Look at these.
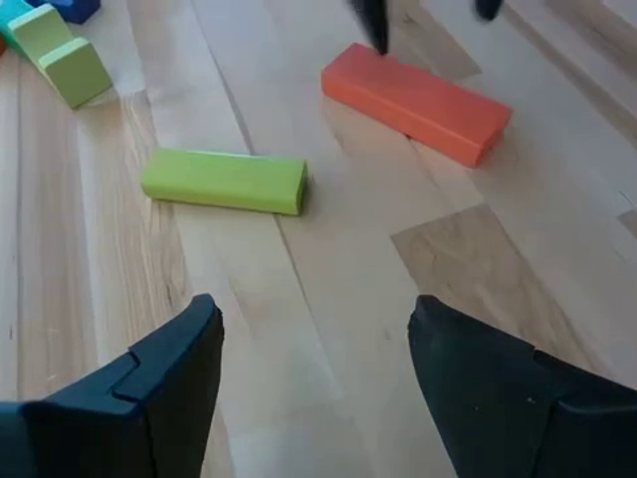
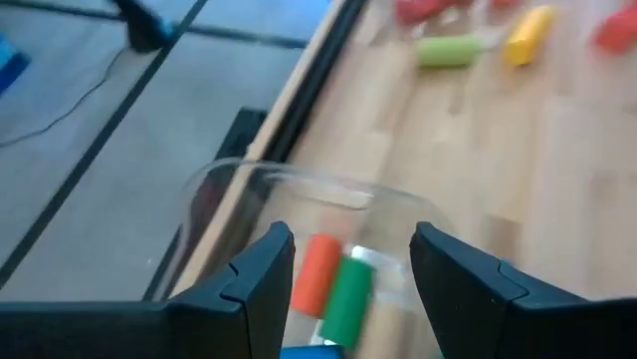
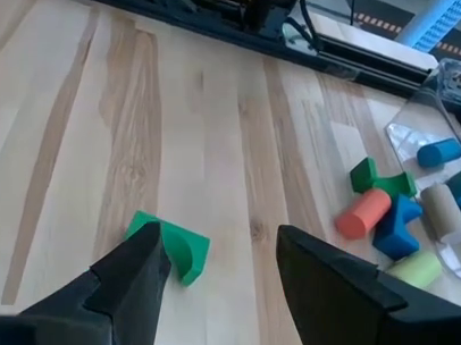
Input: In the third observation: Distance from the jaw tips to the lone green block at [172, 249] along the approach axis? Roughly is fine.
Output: Something like 0.15 m.
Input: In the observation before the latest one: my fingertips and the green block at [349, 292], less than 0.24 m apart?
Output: yes
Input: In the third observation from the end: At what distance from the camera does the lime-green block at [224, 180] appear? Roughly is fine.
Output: Close to 0.19 m.
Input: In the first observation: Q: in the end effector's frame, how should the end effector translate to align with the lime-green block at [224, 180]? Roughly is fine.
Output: Jog 0.03 m left and 0.02 m up.
